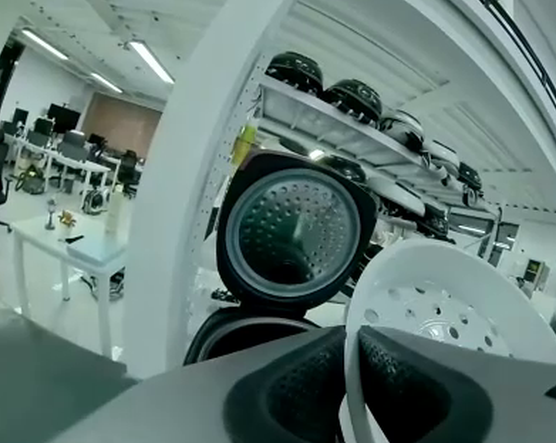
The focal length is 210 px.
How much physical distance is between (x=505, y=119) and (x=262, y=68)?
197.3cm

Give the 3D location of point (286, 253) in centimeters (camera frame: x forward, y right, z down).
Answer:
(38.6, 1.4, 5.7)

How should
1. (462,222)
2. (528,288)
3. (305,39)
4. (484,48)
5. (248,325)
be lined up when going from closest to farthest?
(248,325) < (484,48) < (305,39) < (528,288) < (462,222)

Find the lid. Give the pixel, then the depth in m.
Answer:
(292, 236), 0.377 m

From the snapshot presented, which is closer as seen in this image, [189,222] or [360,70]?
[189,222]

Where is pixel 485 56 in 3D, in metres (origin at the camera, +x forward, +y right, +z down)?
(0.787, 1.281, -1.184)

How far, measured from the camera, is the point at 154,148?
2.630ft

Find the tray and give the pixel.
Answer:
[462,305]

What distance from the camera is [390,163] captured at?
137.1cm

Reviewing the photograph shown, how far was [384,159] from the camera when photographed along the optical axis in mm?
1350

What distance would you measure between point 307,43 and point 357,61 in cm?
54.6

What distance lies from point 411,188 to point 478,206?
646 mm

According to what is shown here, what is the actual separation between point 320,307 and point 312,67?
5.419 ft

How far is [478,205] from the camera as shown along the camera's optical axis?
1076 mm

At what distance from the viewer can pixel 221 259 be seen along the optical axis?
1.174 ft

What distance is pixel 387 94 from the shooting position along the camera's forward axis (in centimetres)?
207.7

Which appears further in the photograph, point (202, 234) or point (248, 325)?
point (202, 234)

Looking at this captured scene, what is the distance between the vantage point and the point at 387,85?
192.4 centimetres

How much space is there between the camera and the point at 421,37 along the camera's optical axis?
0.92 meters
